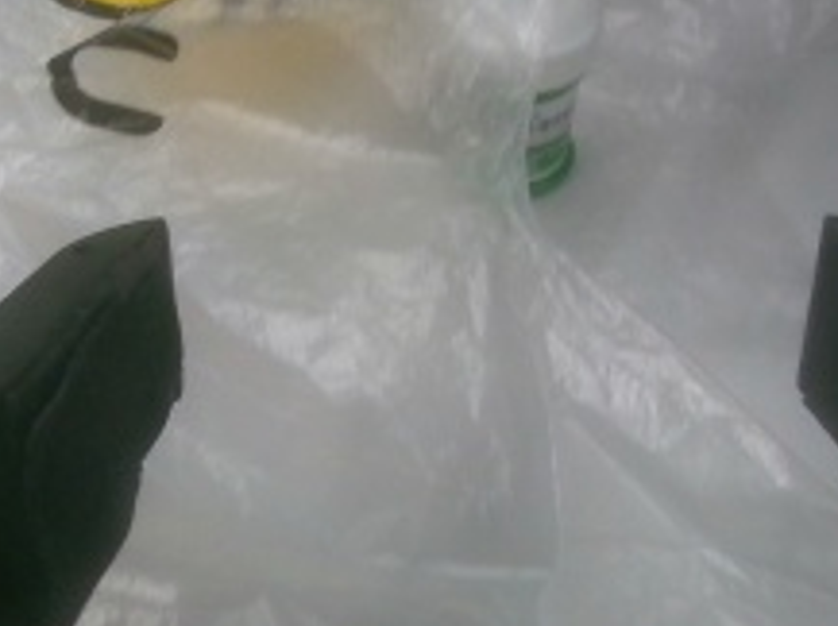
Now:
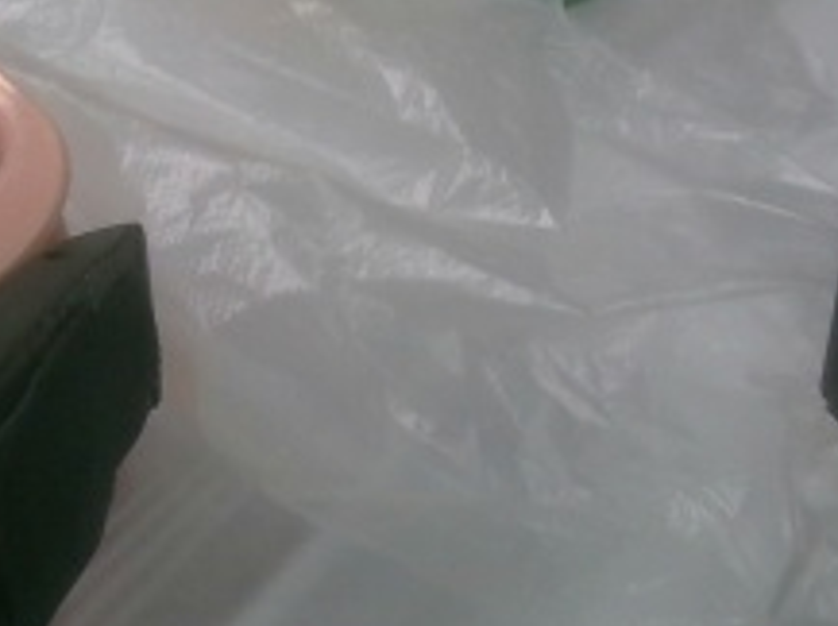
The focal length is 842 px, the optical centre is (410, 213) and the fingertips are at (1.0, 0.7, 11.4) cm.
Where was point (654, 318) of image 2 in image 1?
[656, 604]
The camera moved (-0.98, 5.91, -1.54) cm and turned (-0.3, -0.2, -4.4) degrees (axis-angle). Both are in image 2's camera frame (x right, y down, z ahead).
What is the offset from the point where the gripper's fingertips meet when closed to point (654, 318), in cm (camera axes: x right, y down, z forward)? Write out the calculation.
In image 1: (656, 604)
Lens distortion: small
Corrected for the turn = (656, 604) rotated by (0.3, 0.2, 4.4) degrees = (628, 617)
Parallax in y = 617 - 318 = 299 px
Pixels from centre = 617 - 213 = 404 px
Depth = (focal length * move down - pixels from centre * move ahead) / parallax = (842 * 5.91 - 404 * (-1.54)) / 299 = (4976.22 - (-622.16)) / 299 = 5598.38 / 299 = 18.7 cm
Right of the camera = (x - centre x) * depth / focal length = (654 - 410) * 18.7 / 842 = 5.4 cm
Down from the camera = (y - centre y) * depth / focal length = (318 - 213) * 18.7 / 842 = 2.3 cm
Offset = (right, down, depth) - fingertips = (5.4, 2.3, 18.7) - (1.0, 0.7, 11.4) = (4.4, 1.6, 7.3) cm
Between the fingers? no
